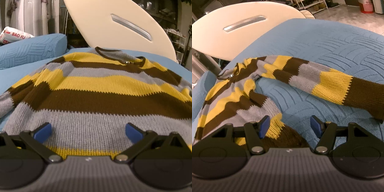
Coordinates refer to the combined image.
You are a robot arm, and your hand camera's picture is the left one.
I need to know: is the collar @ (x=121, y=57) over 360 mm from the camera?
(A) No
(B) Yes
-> B
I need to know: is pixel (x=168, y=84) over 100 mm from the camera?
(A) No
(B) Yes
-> B
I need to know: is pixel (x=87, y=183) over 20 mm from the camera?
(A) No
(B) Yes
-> B
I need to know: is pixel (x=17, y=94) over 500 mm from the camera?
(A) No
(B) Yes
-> A
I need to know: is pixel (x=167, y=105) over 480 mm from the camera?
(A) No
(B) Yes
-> A
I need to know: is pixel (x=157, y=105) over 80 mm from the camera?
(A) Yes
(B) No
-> A
